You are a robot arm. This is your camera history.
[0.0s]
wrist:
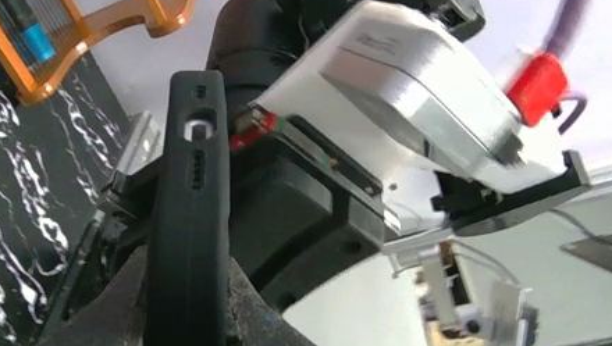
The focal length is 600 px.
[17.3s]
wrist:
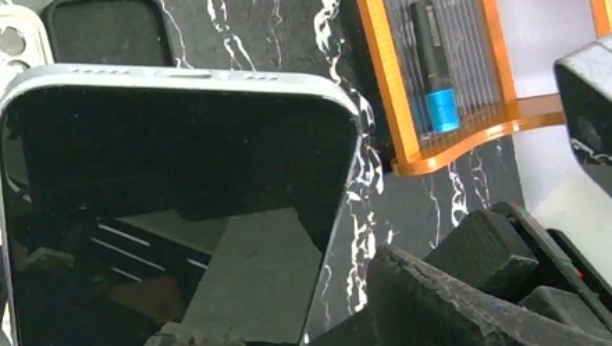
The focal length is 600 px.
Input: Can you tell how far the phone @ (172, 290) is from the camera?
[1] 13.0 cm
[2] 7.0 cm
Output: 1
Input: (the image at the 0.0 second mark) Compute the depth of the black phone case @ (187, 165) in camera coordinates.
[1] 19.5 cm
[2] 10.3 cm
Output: 2
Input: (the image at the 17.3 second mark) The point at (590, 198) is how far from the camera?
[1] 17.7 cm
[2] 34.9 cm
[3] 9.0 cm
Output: 1
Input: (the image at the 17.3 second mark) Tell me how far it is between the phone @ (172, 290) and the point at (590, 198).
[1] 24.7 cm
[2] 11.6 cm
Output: 2
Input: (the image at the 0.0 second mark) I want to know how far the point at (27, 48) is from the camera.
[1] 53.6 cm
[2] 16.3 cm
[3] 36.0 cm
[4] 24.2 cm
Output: 1
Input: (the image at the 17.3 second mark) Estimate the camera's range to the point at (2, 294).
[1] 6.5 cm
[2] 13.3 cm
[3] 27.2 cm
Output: 2
